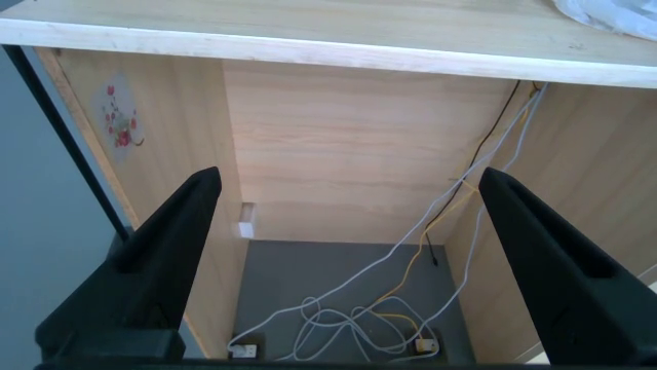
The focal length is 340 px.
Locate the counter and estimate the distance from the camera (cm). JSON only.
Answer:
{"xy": [308, 36], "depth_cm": 20.8}

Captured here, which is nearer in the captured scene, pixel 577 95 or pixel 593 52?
pixel 593 52

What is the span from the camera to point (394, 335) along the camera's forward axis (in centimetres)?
109.7

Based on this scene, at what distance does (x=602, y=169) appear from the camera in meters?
0.66

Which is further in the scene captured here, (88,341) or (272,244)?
(272,244)

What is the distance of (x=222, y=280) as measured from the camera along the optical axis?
893 mm

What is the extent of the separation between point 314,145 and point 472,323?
0.76 metres

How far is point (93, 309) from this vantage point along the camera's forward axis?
0.236 feet

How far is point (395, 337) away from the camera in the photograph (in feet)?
3.59

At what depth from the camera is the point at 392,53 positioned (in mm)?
207

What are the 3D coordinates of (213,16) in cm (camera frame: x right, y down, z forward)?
(-7.9, -11.7, 22.7)

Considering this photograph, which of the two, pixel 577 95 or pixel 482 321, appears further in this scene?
pixel 482 321

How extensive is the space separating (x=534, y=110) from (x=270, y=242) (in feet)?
3.04

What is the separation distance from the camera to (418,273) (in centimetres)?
123.7

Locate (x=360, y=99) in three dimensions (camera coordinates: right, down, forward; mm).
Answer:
(75, -235, 858)

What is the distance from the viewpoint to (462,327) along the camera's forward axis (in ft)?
3.73

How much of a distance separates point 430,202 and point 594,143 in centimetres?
52.4

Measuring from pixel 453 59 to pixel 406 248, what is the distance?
114.4cm
